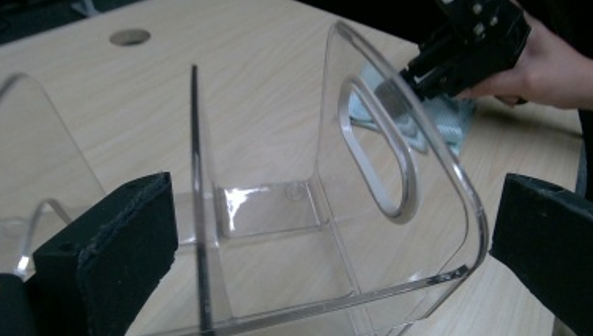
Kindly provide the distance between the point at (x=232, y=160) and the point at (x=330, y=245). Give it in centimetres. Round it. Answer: About 12 centimetres
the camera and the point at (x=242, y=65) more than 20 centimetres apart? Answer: Yes
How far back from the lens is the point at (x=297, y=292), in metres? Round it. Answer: About 0.23 metres
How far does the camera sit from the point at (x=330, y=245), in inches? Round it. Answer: About 10 inches
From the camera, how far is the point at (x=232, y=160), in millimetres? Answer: About 306 millimetres
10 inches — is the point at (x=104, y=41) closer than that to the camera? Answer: No
